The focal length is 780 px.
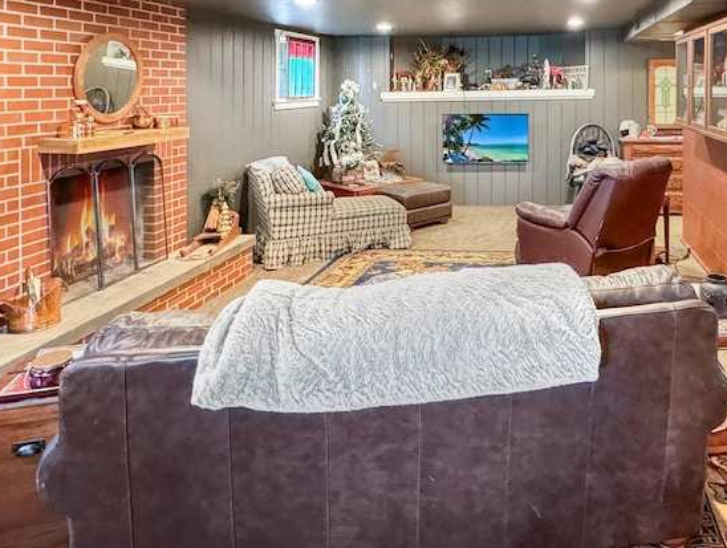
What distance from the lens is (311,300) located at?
1.85 metres

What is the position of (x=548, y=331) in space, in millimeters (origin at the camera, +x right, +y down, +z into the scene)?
(438, 135, 1833)

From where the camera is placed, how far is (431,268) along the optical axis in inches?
236

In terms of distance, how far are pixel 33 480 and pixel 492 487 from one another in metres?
1.21

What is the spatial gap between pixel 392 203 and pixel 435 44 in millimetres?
3098

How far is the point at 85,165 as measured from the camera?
4.24 metres

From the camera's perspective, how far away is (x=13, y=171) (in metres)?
3.68

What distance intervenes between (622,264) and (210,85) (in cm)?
330

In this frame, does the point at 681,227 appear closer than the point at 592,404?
No

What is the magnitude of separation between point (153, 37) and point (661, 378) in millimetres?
4140

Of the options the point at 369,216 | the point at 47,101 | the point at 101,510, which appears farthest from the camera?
the point at 369,216

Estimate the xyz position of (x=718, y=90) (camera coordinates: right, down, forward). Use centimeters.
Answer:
(198, -102, 431)

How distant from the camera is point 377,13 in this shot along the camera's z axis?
651 centimetres

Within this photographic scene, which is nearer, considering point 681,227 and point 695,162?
point 695,162

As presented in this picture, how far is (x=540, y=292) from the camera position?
1890 millimetres

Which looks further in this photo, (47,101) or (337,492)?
(47,101)

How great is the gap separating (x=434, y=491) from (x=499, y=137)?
765cm

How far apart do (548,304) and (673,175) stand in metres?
6.99

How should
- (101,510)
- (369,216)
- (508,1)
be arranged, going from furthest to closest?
(369,216)
(508,1)
(101,510)

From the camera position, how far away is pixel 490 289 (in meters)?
1.90

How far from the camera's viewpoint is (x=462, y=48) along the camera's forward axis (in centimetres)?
926

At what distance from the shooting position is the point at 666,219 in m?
5.88

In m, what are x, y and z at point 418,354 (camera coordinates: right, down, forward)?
(0.13, 0.19, 1.79)
